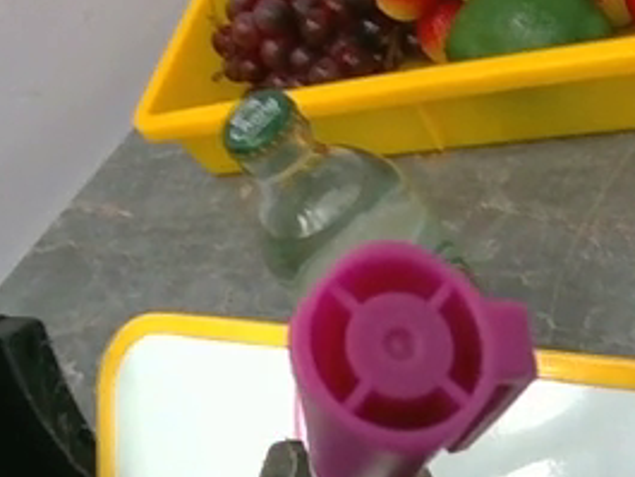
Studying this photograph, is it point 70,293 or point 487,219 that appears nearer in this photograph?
point 487,219

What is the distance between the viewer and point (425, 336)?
0.064 metres

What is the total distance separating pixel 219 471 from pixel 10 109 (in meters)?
0.525

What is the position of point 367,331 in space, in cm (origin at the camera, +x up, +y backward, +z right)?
(-0.6, -6.4, 0.3)

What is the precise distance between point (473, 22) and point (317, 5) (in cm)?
12.0

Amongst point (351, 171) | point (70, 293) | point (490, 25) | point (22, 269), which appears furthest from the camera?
point (22, 269)

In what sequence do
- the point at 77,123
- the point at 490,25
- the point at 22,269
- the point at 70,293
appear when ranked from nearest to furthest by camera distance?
the point at 490,25, the point at 70,293, the point at 22,269, the point at 77,123

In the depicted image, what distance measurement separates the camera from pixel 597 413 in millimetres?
183

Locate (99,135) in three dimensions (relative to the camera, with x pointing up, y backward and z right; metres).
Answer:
(0.078, -0.759, -0.170)

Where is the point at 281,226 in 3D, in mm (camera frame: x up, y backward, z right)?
(4, -342, -13)

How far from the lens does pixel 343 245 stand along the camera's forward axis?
0.339 m

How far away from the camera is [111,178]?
0.664 metres

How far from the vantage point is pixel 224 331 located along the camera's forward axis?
0.249m

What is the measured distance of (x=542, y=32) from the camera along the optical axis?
445 mm

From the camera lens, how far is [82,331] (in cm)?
57.9

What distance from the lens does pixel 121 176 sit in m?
0.661

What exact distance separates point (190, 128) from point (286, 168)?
0.773ft

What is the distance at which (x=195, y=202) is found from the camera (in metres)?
0.601

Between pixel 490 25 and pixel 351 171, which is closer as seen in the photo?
pixel 351 171

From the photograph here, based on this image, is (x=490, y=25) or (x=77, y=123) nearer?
(x=490, y=25)

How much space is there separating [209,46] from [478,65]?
22.2 centimetres
